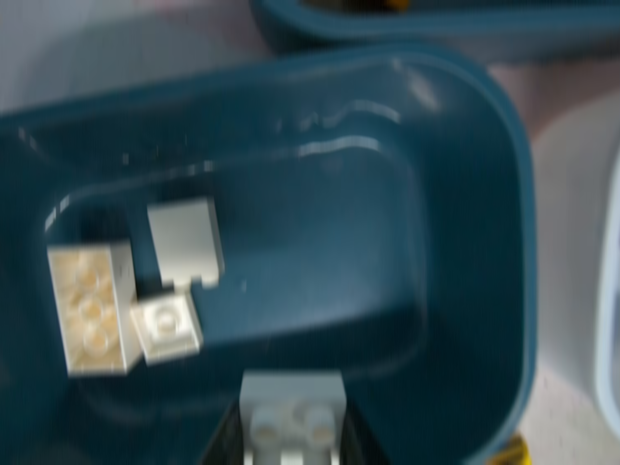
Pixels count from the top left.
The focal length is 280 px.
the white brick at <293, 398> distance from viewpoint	8 cm
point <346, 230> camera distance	17 cm
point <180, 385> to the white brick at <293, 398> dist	13 cm
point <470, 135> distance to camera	12 cm
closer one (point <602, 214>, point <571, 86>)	point <602, 214>
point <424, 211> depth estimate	16 cm
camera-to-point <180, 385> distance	17 cm
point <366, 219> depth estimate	17 cm
